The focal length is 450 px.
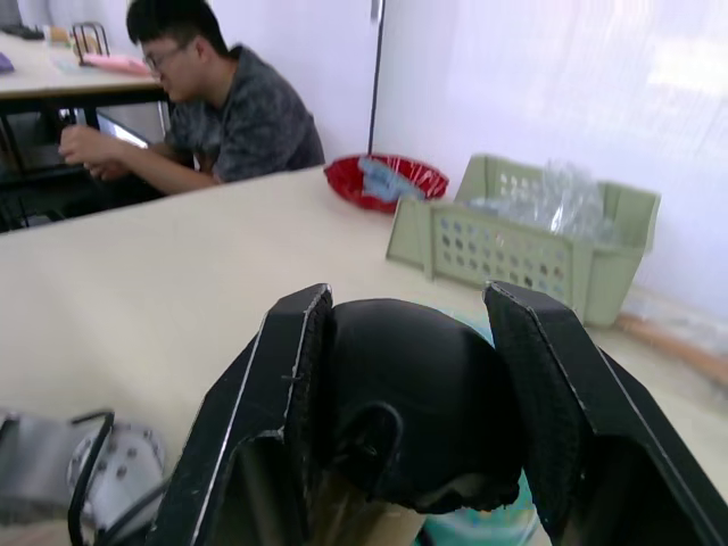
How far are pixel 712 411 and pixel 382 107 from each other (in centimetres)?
86.8

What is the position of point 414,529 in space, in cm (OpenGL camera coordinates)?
(0.9, -4.7, -8.0)

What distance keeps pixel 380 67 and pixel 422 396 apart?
42.30 inches

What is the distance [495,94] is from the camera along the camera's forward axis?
84.7 cm

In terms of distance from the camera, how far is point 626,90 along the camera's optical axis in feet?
2.250

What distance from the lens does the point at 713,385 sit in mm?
471

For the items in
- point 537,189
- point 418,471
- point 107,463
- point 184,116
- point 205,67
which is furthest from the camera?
point 184,116

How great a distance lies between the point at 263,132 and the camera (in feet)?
3.663

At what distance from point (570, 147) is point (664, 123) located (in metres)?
0.145

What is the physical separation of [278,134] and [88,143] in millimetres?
432

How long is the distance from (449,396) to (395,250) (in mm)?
593

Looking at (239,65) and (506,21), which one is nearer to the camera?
(506,21)

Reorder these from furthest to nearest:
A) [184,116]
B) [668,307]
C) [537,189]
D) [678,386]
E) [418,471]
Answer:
[184,116], [537,189], [668,307], [678,386], [418,471]

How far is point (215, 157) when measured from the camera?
4.220 ft

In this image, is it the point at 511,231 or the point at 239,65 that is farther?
the point at 239,65

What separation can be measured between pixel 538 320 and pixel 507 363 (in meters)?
0.014

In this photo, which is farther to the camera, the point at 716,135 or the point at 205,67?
the point at 205,67

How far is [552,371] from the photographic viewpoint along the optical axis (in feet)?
0.207

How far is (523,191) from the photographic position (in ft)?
2.374

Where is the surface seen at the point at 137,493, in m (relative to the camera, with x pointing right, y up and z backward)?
(-0.141, -0.140, -0.275)

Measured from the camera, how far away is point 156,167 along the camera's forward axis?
104.9 cm

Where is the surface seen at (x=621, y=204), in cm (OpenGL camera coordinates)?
(39.3, 9.9, -66.7)

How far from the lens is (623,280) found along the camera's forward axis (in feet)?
1.643
